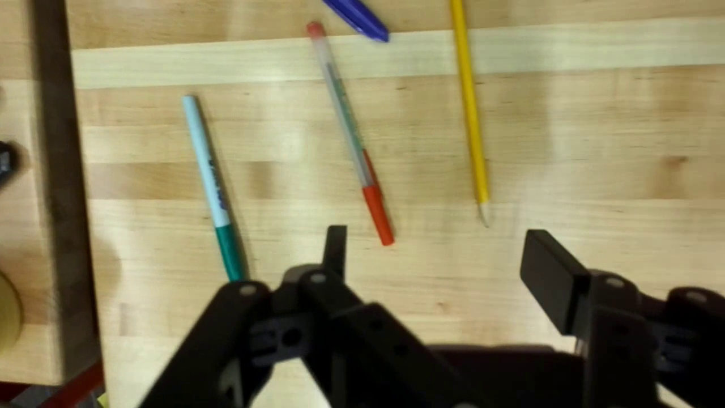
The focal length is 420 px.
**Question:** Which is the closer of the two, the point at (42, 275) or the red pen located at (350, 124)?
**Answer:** red pen located at (350, 124)

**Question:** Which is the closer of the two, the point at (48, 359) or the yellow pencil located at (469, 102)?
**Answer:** yellow pencil located at (469, 102)

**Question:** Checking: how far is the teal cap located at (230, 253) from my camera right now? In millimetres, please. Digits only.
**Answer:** 293

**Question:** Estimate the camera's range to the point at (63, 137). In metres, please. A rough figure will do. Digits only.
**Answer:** 0.32

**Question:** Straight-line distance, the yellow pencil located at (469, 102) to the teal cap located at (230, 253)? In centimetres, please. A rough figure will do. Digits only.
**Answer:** 19

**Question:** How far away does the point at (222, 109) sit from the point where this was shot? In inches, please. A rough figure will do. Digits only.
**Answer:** 11

